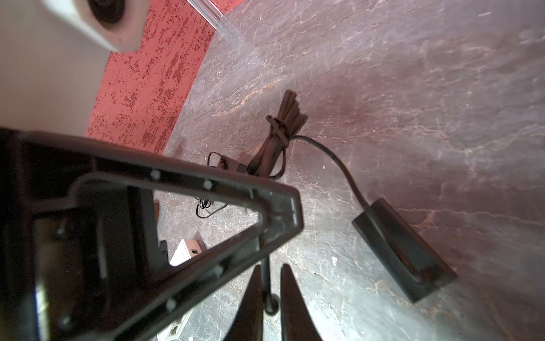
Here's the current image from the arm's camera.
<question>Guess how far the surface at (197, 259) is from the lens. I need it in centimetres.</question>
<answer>6.7 cm.</answer>
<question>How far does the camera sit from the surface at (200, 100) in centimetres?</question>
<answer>47.6 cm.</answer>
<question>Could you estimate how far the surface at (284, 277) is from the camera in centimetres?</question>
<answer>8.1 cm.</answer>
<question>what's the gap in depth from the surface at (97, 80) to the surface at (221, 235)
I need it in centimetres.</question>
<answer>17.8 cm.</answer>
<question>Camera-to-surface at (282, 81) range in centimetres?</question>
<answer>28.3 cm.</answer>
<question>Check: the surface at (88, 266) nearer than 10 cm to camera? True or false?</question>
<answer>True.</answer>
